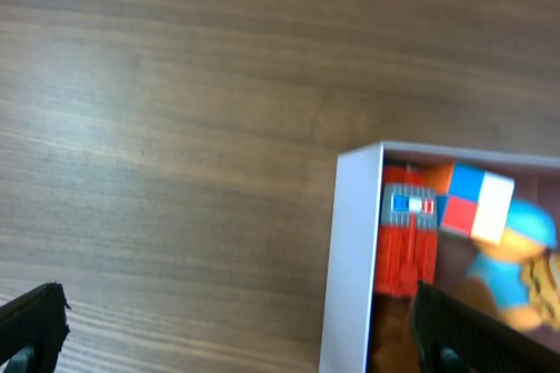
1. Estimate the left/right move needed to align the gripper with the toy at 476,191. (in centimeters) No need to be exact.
18 cm right.
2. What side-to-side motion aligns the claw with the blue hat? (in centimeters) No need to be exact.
22 cm right.
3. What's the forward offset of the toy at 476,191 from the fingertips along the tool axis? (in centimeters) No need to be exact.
17 cm.
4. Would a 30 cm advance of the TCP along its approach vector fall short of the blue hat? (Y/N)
N.
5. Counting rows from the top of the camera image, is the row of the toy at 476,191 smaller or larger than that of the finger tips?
Smaller.
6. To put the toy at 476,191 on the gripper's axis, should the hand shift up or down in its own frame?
Down.
